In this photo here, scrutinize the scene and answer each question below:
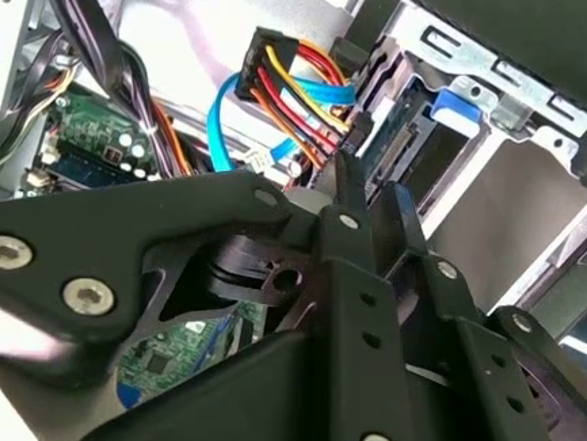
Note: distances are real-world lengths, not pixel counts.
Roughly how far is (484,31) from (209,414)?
0.132m

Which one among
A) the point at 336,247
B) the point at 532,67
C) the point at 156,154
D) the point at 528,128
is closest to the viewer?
the point at 336,247

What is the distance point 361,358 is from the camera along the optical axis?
7.6 cm

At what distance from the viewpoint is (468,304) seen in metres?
0.114

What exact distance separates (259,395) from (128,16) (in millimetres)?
305

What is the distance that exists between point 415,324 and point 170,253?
55 mm

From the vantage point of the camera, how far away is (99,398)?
2.79 inches

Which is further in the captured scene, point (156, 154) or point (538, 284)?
point (156, 154)

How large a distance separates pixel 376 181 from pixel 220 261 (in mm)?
105

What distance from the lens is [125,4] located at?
32.2cm

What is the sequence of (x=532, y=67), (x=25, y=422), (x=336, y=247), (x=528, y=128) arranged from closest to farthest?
(x=25, y=422) < (x=336, y=247) < (x=532, y=67) < (x=528, y=128)

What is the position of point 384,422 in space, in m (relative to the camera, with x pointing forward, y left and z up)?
(0.067, -0.012, -0.026)

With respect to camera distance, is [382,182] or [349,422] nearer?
[349,422]

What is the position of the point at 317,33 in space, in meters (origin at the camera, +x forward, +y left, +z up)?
(0.321, -0.015, 0.111)

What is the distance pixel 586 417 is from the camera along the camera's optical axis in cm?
9.6

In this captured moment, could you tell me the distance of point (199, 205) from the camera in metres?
0.097

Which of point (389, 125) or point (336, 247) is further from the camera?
point (389, 125)

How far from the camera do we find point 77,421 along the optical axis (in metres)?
0.067

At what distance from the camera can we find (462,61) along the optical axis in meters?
0.159

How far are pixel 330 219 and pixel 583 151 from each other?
0.369ft

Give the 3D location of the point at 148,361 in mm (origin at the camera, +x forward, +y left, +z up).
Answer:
(439, 117, -114)

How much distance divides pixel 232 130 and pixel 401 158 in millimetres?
179

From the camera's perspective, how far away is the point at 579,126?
167 millimetres
